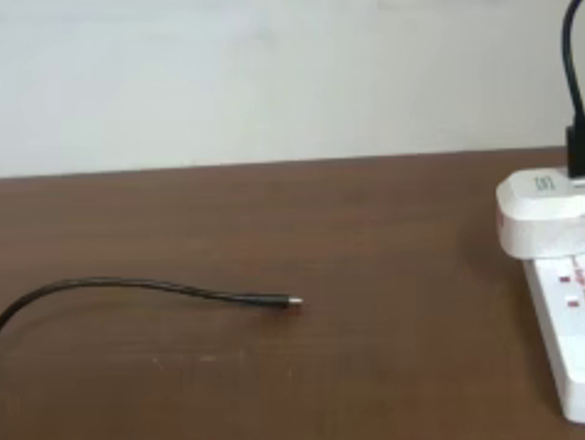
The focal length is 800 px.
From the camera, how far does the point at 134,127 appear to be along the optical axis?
0.634m

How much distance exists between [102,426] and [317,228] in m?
0.204

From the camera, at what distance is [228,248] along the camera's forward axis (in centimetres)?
52.0

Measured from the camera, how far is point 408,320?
424mm

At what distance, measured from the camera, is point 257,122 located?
0.621m

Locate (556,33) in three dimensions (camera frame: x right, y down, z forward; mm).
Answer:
(190, -133, 563)

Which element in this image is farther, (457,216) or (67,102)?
(67,102)

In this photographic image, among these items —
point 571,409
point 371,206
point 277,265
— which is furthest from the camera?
point 371,206

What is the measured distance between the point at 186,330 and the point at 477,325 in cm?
15.7

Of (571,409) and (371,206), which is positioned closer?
(571,409)

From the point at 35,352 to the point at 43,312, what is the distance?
0.040 m

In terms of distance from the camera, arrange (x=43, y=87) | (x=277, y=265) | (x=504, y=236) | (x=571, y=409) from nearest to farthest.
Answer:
(x=571, y=409) → (x=504, y=236) → (x=277, y=265) → (x=43, y=87)

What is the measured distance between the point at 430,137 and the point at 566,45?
120mm

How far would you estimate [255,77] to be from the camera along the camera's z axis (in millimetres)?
605

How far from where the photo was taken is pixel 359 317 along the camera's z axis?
1.420 ft

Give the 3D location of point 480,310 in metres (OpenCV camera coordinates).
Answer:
(0.101, 0.049, 0.423)

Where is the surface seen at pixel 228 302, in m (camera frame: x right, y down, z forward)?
(-0.035, 0.048, 0.462)

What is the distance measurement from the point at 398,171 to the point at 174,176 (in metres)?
0.174

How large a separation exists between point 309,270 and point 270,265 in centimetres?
2.7

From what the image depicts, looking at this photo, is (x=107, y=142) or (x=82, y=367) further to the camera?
(x=107, y=142)

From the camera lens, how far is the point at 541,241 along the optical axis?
42.3 centimetres

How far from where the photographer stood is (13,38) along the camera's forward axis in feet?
2.012

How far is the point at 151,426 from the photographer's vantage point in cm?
37.6
